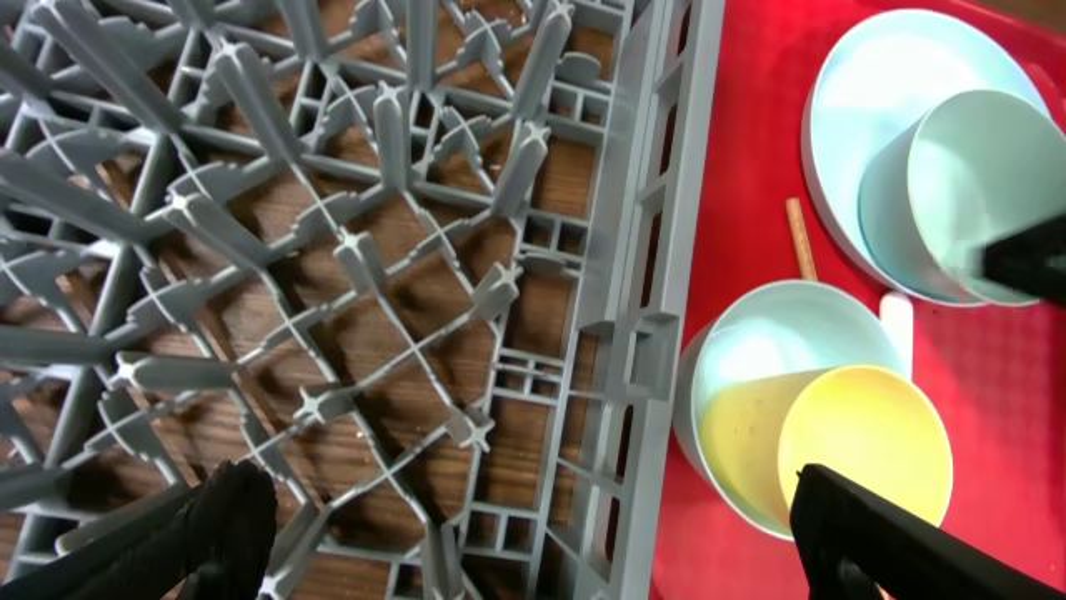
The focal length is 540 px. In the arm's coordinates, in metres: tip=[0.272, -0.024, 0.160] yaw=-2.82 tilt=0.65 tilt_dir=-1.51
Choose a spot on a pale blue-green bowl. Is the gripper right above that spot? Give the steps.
Pale blue-green bowl: at (983, 184)
Going straight down, the gripper lands at: (481, 447)
Offset right in the picture ≈ 0.323 m
Offset up in the picture ≈ 0.150 m
Picture right, in the arm's axes = (cos(yaw), sin(yaw)) = (cos(-2.82), sin(-2.82)) = (-0.949, -0.316)
Picture up, in the arm's axes = (-sin(yaw), cos(yaw)) = (0.316, -0.949)
Move = offset right * picture right + offset up * picture up = 0.323 * (-0.949, -0.316) + 0.150 * (0.316, -0.949) = (-0.259, -0.244) m
New position = tip + move = (0.272, -0.024) + (-0.259, -0.244) = (0.013, -0.268) m
Distance to move = sqrt((-0.259)^2 + (-0.244)^2) = 0.356 m
Lined up (within 0.02 m)? 0.356 >= 0.02, so no
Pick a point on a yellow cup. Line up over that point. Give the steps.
Yellow cup: at (865, 442)
Going straight down, the gripper lands at: (481, 447)
Offset right in the picture ≈ 0.157 m
Offset up in the picture ≈ -0.002 m
Picture right, in the arm's axes = (cos(yaw), sin(yaw)) = (cos(-2.82), sin(-2.82)) = (-0.949, -0.316)
Picture up, in the arm's axes = (-sin(yaw), cos(yaw)) = (0.316, -0.949)
Move = offset right * picture right + offset up * picture up = 0.157 * (-0.949, -0.316) + (-0.002) * (0.316, -0.949) = (-0.150, -0.048) m
New position = tip + move = (0.272, -0.024) + (-0.150, -0.048) = (0.122, -0.072) m
Distance to move = sqrt((-0.150)^2 + (-0.048)^2) = 0.157 m
Lined up to begin with (within 0.02 m)? 0.157 >= 0.02, so no
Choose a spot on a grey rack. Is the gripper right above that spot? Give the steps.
Grey rack: at (632, 334)
Going straight down, the gripper lands at: (481, 447)
Offset right in the picture ≈ 0.058 m
Offset up in the picture ≈ 0.040 m
Picture right, in the arm's axes = (cos(yaw), sin(yaw)) = (cos(-2.82), sin(-2.82)) = (-0.949, -0.316)
Picture up, in the arm's axes = (-sin(yaw), cos(yaw)) = (0.316, -0.949)
Move = offset right * picture right + offset up * picture up = 0.058 * (-0.949, -0.316) + 0.040 * (0.316, -0.949) = (-0.042, -0.056) m
New position = tip + move = (0.272, -0.024) + (-0.042, -0.056) = (0.230, -0.080) m
Distance to move = sqrt((-0.042)^2 + (-0.056)^2) = 0.070 m
Lined up (within 0.02 m)? 0.070 >= 0.02, so no
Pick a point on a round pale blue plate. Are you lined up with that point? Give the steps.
Round pale blue plate: at (885, 100)
Going straight down, the gripper lands at: (481, 447)
Offset right in the picture ≈ 0.257 m
Offset up in the picture ≈ 0.200 m
Picture right, in the arm's axes = (cos(yaw), sin(yaw)) = (cos(-2.82), sin(-2.82)) = (-0.949, -0.316)
Picture up, in the arm's axes = (-sin(yaw), cos(yaw)) = (0.316, -0.949)
Move = offset right * picture right + offset up * picture up = 0.257 * (-0.949, -0.316) + 0.200 * (0.316, -0.949) = (-0.181, -0.271) m
New position = tip + move = (0.272, -0.024) + (-0.181, -0.271) = (0.091, -0.295) m
Distance to move = sqrt((-0.181)^2 + (-0.271)^2) = 0.326 m
Lined up (within 0.02 m)? 0.326 >= 0.02, so no
